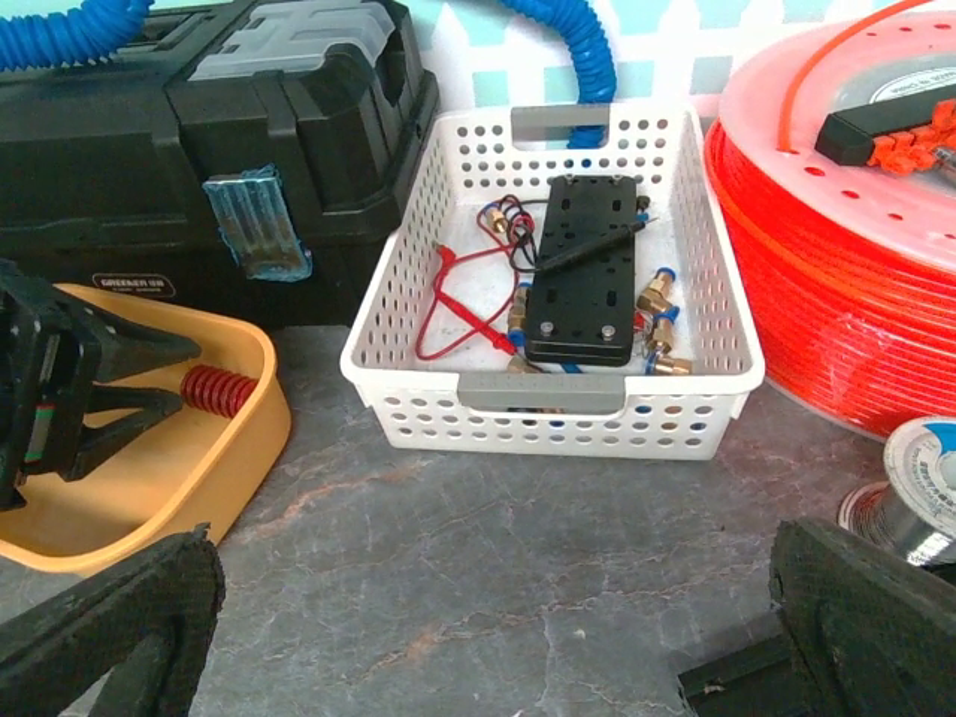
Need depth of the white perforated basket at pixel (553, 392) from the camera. ~271 mm
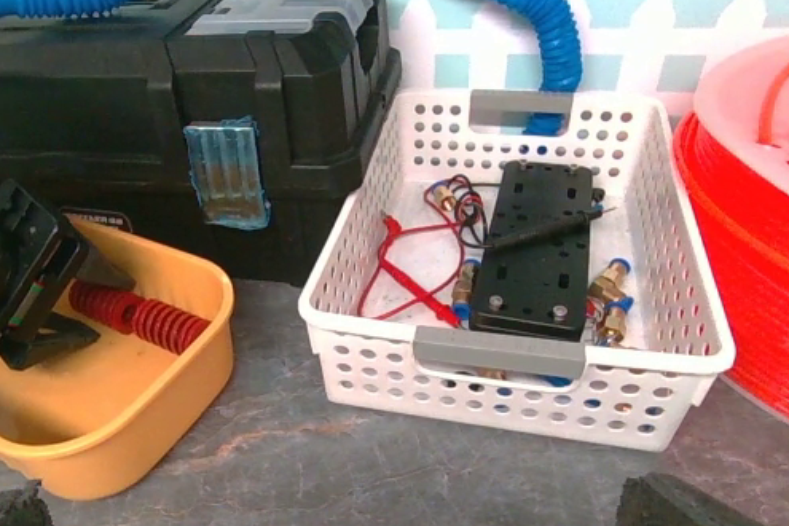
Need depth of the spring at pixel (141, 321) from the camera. ~413 mm
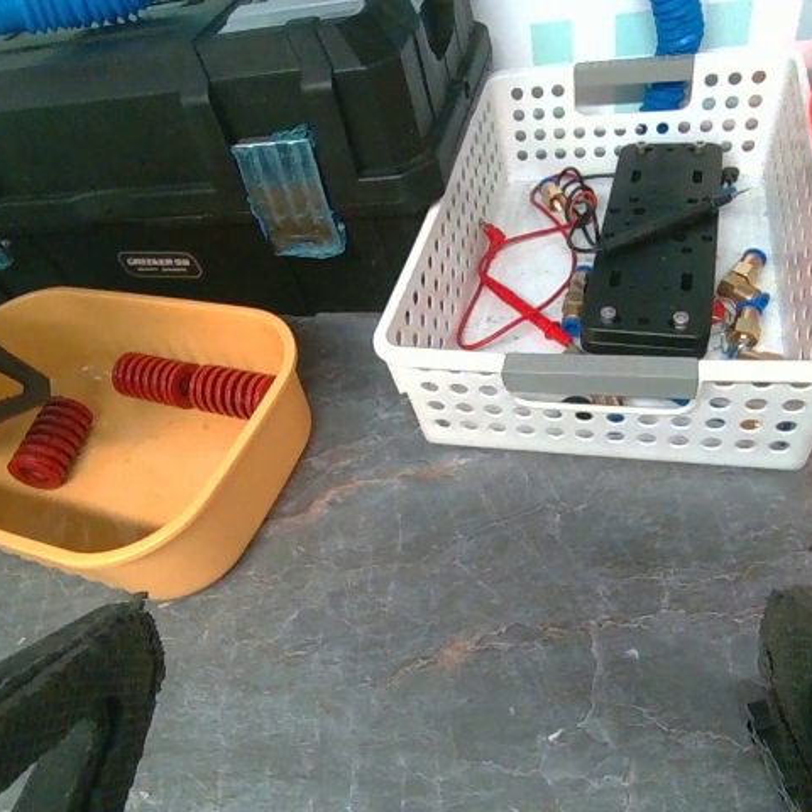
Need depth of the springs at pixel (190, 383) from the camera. ~407 mm
